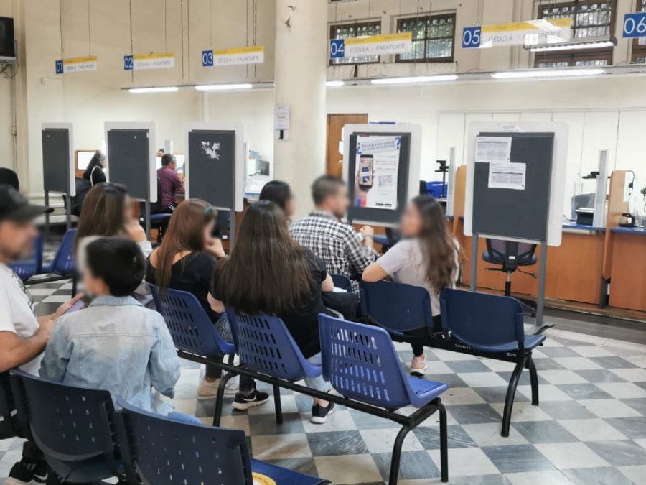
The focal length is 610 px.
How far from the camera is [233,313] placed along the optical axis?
10.0ft

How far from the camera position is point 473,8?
34.8ft

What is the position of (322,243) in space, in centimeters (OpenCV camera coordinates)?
(0, 0, 133)

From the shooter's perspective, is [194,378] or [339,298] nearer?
[339,298]

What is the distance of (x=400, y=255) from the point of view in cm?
107

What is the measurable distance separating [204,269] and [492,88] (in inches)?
385

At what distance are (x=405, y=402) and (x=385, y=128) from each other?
1357 mm

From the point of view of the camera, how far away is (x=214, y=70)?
14.0 m

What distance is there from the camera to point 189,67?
557 inches

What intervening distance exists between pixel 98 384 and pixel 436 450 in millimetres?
1823

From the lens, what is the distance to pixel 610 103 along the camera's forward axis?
9328 mm

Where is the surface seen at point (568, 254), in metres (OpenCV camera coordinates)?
(2.62, 0.13, 6.32)

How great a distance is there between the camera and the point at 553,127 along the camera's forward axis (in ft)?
13.9

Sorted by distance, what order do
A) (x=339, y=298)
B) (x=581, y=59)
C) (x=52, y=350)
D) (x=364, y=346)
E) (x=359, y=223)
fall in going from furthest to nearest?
(x=581, y=59) → (x=339, y=298) → (x=364, y=346) → (x=52, y=350) → (x=359, y=223)

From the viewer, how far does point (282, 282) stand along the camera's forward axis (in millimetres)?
2202

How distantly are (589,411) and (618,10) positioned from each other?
318 inches

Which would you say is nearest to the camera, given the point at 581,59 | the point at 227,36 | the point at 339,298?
the point at 339,298

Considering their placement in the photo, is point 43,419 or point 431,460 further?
point 431,460

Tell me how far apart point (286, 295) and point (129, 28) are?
3.76 ft

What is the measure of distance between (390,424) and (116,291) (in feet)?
9.65

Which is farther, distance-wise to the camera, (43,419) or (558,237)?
(558,237)

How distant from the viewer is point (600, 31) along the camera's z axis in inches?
378

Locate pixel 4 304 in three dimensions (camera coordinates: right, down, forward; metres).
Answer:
(-0.93, 0.18, 1.86)
